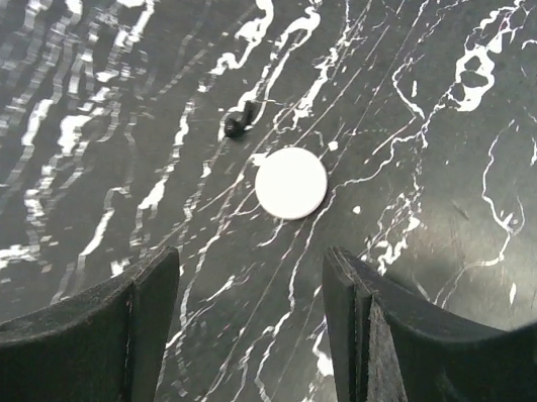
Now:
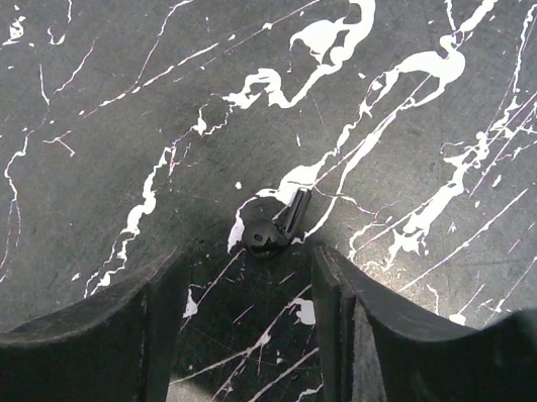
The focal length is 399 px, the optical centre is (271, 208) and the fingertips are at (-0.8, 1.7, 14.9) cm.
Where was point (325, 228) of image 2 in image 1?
[262, 118]
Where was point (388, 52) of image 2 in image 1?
[281, 25]
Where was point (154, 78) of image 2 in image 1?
[179, 73]
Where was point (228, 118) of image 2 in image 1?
[213, 81]
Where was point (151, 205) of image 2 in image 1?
[186, 130]
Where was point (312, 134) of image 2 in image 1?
[250, 76]
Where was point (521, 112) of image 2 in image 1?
[352, 31]
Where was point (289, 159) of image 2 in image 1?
[241, 90]
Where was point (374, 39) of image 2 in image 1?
[274, 22]
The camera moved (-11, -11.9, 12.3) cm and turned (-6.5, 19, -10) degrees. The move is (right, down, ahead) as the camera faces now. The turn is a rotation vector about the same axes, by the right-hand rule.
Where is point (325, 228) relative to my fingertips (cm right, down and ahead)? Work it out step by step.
Same point in image 1: (262, 118)
Lens distortion: small
Corrected for the turn = (262, 118) rotated by (6.5, -19, 10) degrees = (143, 49)
Disparity in x = 143 - 325 = -182 px
Pixels from centre = 143 - 271 = -128 px
Depth = (focal length * move right - pixels from centre * move ahead) / disparity = (399 * (-11) - (-128) * 12.3) / (-182) = (-4389 - (-1574.4)) / (-182) = -2814.6 / (-182) = 15.5 cm
Right of the camera = (x - centre x) * depth / focal length = (325 - 271) * 15.5 / 399 = 2.1 cm
Down from the camera = (y - centre y) * depth / focal length = (228 - 208) * 15.5 / 399 = 0.8 cm
Offset = (right, down, depth) - fingertips = (2.1, 0.8, 15.5) - (-0.8, 1.7, 14.9) = (2.9, -0.9, 0.6) cm
Would the fingertips close on that exact spot? maybe
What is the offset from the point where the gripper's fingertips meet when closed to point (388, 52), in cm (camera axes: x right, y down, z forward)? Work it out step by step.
Same point in image 1: (281, 25)
Lens distortion: small
Corrected for the turn = (281, 25) rotated by (6.5, -19, 10) degrees = (182, -48)
Disparity in x = 182 - 388 = -206 px
Pixels from centre = 182 - 271 = -89 px
Depth = (focal length * move right - pixels from centre * move ahead) / disparity = (399 * (-11) - (-89) * 12.3) / (-206) = (-4389 - (-1094.7)) / (-206) = -3294.3 / (-206) = 16.0 cm
Right of the camera = (x - centre x) * depth / focal length = (388 - 271) * 16.0 / 399 = 4.7 cm
Down from the camera = (y - centre y) * depth / focal length = (52 - 208) * 16.0 / 399 = -6.3 cm
Offset = (right, down, depth) - fingertips = (4.7, -6.3, 16.0) - (-0.8, 1.7, 14.9) = (5.5, -8.0, 1.1) cm
Would the fingertips close on that exact spot? no
